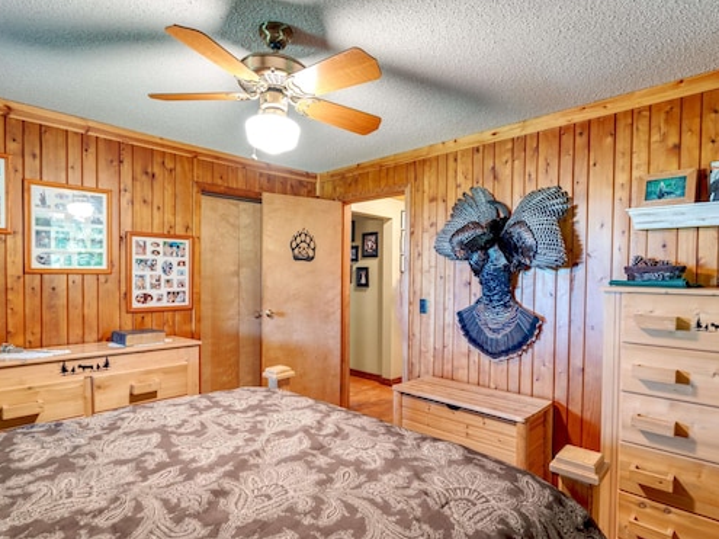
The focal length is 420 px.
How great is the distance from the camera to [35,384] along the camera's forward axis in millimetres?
2277

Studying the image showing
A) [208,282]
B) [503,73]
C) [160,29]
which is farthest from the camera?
[208,282]

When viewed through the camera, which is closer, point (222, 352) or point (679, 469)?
point (679, 469)

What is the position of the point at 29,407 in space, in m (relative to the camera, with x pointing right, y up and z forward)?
(-1.75, -0.73, 2.23)

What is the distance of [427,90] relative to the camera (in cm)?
231

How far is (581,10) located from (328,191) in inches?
112

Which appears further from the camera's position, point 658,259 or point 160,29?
point 658,259

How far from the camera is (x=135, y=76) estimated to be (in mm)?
2165

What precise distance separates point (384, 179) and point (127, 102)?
195 centimetres

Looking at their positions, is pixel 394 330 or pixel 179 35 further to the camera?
pixel 394 330

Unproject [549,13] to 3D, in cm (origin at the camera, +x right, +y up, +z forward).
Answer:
(71, 96, 162)

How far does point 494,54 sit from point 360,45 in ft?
1.97

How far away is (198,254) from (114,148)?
0.94 m

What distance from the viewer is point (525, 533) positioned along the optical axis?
101cm

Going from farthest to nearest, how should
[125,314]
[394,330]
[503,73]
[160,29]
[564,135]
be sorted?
[394,330], [125,314], [564,135], [503,73], [160,29]

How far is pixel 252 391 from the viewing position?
2097 mm

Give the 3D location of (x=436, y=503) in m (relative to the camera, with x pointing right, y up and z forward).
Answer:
(0.20, -0.60, 1.06)

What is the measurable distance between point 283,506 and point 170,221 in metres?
2.76

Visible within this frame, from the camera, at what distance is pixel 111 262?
3.00 meters

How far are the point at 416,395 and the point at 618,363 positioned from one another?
122 cm

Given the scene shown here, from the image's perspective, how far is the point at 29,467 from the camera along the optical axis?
49.5 inches

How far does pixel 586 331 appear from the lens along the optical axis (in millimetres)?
2458

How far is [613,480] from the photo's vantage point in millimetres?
1989
